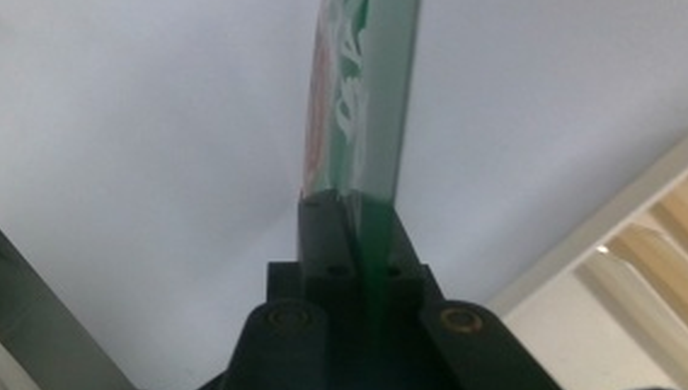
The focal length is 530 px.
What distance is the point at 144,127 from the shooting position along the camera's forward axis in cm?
30.5

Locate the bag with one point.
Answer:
(364, 69)

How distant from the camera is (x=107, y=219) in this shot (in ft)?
1.026

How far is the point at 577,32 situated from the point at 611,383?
7.78 inches

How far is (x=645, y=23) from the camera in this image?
0.292m

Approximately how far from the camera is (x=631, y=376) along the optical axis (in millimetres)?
313

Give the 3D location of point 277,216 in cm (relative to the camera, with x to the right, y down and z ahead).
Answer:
(-4.0, 1.3, 30.9)

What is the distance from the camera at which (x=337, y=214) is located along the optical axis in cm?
11.7

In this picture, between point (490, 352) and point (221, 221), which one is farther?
point (221, 221)

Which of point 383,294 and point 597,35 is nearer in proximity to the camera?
point 383,294

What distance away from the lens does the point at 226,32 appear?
298 mm

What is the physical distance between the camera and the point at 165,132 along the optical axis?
1.001 feet

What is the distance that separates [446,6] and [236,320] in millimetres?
218

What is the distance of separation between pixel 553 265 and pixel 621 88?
0.103 meters

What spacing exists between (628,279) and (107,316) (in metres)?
0.307

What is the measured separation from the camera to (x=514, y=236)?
30.7cm

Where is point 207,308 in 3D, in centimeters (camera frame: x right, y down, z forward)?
(-8.5, 7.0, 31.7)

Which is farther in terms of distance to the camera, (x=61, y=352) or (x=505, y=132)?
(x=61, y=352)
